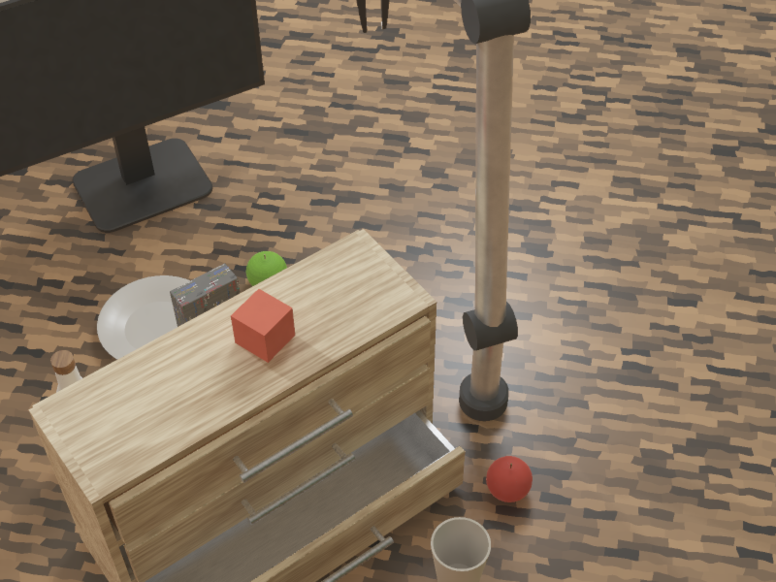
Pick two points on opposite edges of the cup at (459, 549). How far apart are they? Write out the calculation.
True span ≈ 7.9 cm
Endpoints: (432, 549), (490, 549)
Span in pixels = 490 − 432 = 58 px
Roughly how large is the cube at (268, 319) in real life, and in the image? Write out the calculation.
True span ≈ 8.0 cm
Endpoints: (241, 346), (285, 303)
Span in pixels = √((285 − 241)² + (346 − 303)²) = 62 px
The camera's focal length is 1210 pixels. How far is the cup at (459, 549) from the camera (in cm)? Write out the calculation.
Depth = focal length × true span / span in pixels = 1210 × 7.9 / 58 = 164.8 cm
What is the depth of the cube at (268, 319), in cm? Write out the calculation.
Depth = focal length × true span / span in pixels = 1210 × 8.0 / 62 = 156.1 cm
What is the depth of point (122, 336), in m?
1.95
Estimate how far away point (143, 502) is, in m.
1.43
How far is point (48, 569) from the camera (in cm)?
168.8
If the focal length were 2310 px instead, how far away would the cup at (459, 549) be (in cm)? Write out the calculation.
Depth = focal length × true span / span in pixels = 2310 × 7.9 / 58 = 314.6 cm
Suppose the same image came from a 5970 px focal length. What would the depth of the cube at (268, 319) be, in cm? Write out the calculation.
Depth = focal length × true span / span in pixels = 5970 × 8.0 / 62 = 770.3 cm
